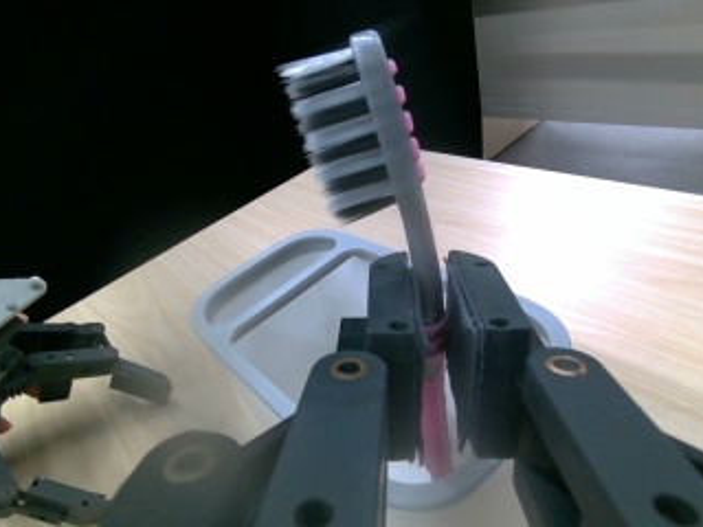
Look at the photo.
### The holder located at (249, 288) vs the toothbrush located at (361, 121), which is nearer the lens?
The toothbrush

### The spot at pixel (332, 238) vs the spot at pixel (190, 247), which is nearer the lens?
The spot at pixel (332, 238)

### The spot at pixel (420, 244) vs the spot at pixel (38, 222), which is nearer the lens?
The spot at pixel (420, 244)

### The spot at pixel (545, 187) vs the spot at pixel (47, 481), which is nearer the lens?
The spot at pixel (47, 481)

### What's the distance from my viewpoint to the spot at pixel (611, 356)? Round it.
Approximately 25 centimeters

### Find the real distance, not the image one, between the toothbrush located at (361, 121) and the spot at pixel (545, 187). Round it.
Approximately 37 centimeters

### how far apart the spot at pixel (38, 222) and the spot at pixel (420, 244)
Round it.
Approximately 118 centimeters

